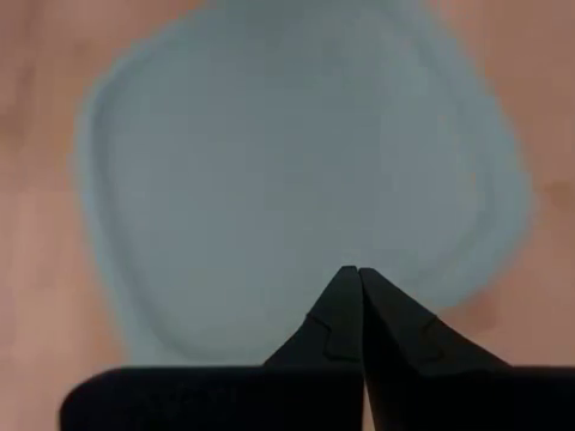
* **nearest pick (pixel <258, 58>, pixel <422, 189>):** pixel <422, 189>
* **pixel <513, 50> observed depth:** 22.1cm
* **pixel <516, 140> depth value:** 20.3cm
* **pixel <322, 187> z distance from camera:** 20.7cm
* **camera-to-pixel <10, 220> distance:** 24.9cm
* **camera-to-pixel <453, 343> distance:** 6.2cm
